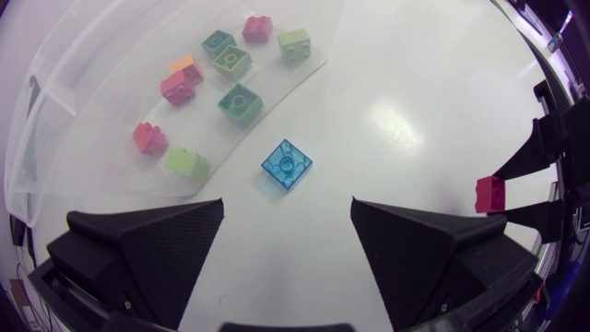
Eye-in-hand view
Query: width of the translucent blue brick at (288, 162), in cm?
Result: 3.1 cm.
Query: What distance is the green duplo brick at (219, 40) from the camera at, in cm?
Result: 8.1 cm.
